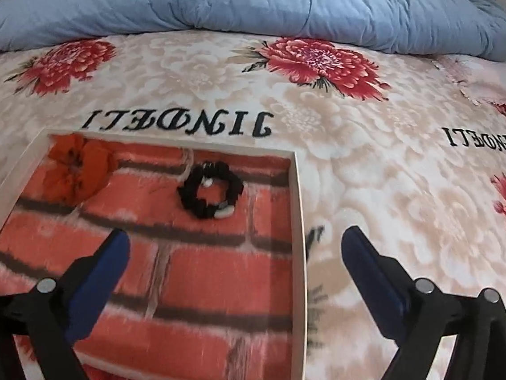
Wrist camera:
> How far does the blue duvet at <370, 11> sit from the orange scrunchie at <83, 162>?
Best guess: 69.4 cm.
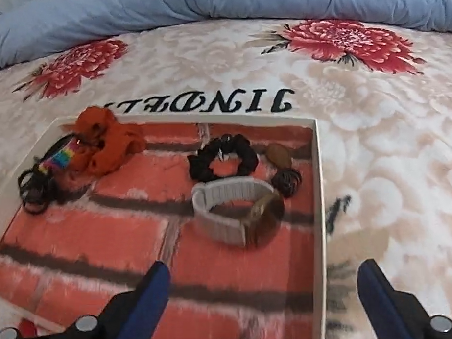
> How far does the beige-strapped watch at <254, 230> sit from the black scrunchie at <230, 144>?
Best guess: 11.3 cm.
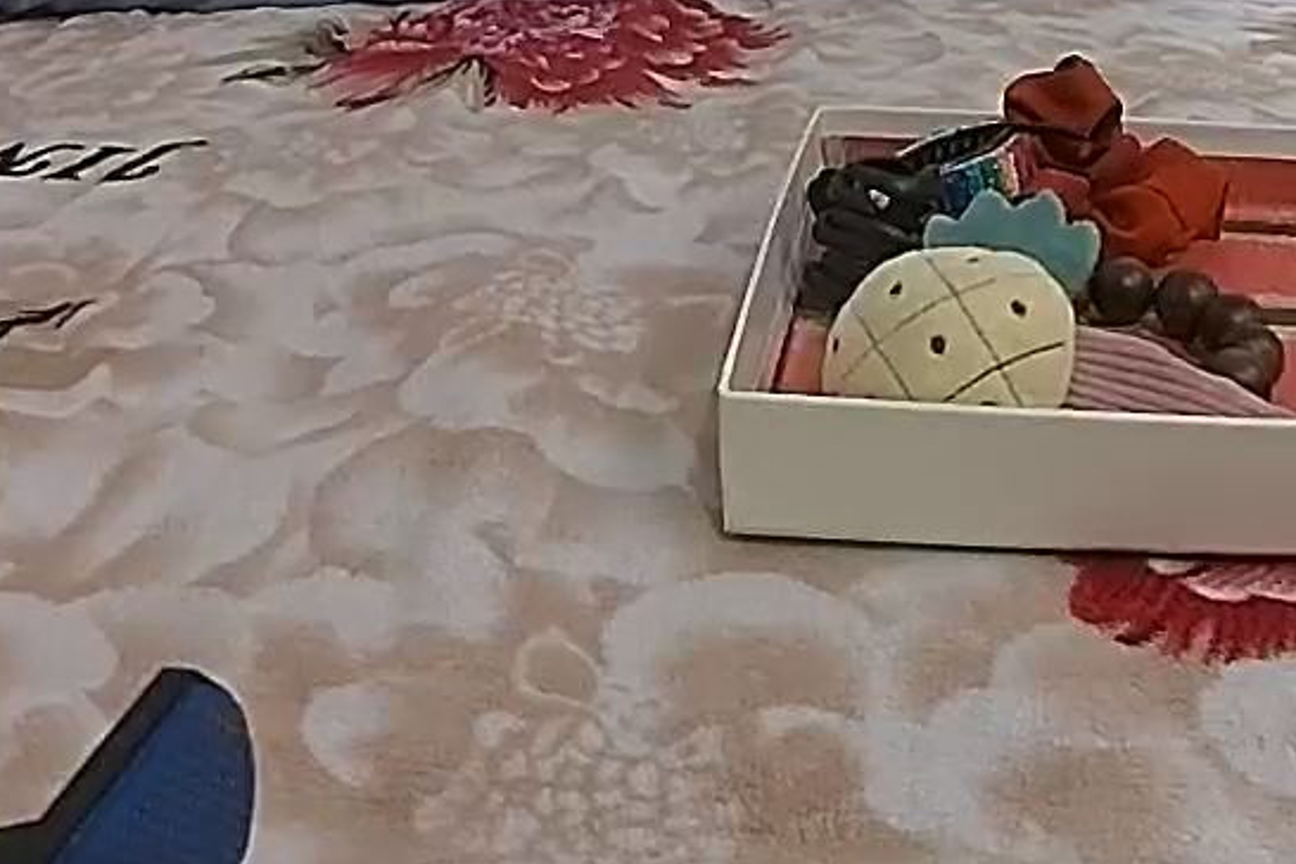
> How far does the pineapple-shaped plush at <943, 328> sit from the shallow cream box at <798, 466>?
Best guess: 4.6 cm.
